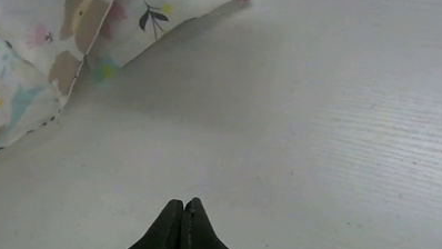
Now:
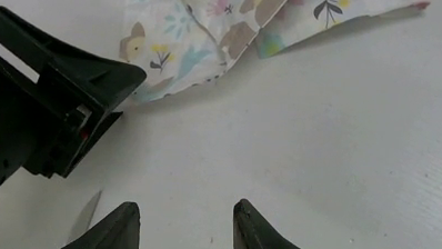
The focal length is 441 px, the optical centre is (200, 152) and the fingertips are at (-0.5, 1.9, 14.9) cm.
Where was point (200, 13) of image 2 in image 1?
[20, 47]
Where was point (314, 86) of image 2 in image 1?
[160, 102]
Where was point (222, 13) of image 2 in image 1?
[44, 43]
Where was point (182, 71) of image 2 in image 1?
[14, 116]
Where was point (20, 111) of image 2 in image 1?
out of view
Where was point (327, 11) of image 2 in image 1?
[152, 21]
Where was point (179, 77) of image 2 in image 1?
[11, 123]
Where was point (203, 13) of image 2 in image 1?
[24, 47]
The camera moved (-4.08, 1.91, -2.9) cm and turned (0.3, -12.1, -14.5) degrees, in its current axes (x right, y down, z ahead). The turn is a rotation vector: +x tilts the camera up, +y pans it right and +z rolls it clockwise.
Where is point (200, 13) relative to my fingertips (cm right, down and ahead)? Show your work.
In image 1: (20, 47)
Lens distortion: small
With the camera's turn undone = (20, 47) rotated by (-0.3, 12.1, 14.5) degrees = (150, 27)
Shift in x = 150 - 200 = -50 px
Pixels from centre = 150 - 200 = -50 px
Depth = (focal length × move right - pixels from centre × move ahead) / shift = (441 × (-4.08) - (-50) × (-2.9)) / (-50) = (-1799.28 - 145) / (-50) = -1944.28 / (-50) = 38.9 cm
Right of the camera = (x - centre x) × depth / focal length = (200 - 200) × 38.9 / 441 = 0.0 cm
Down from the camera = (y - centre y) × depth / focal length = (13 - 152) × 38.9 / 441 = -12.3 cm
From the fingertips = (right, down, depth) - fingertips = (0.0, -12.3, 38.9) - (-0.5, 1.9, 14.9) = (0.5, -14.2, 24.0) cm
If I closed now, would that point be between the fingertips? no
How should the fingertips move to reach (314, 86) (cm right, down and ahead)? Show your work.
In image 1: (160, 102)
Lens distortion: small
With the camera's turn undone = (160, 102) rotated by (-0.3, 12.1, 14.5) degrees = (266, 107)
Shift in x = 266 - 314 = -48 px
Pixels from centre = 266 - 200 = 66 px
Depth = (focal length × move right - pixels from centre × move ahead) / shift = (441 × (-4.08) - 66 × (-2.9)) / (-48) = (-1799.28 - (-191.4)) / (-48) = -1607.88 / (-48) = 33.5 cm
Right of the camera = (x - centre x) × depth / focal length = (314 - 200) × 33.5 / 441 = 8.7 cm
Down from the camera = (y - centre y) × depth / focal length = (86 - 152) × 33.5 / 441 = -5.0 cm
From the fingertips = (right, down, depth) - fingertips = (8.7, -5.0, 33.5) - (-0.5, 1.9, 14.9) = (9.2, -6.9, 18.6) cm
If I closed now, would that point be between the fingertips? no
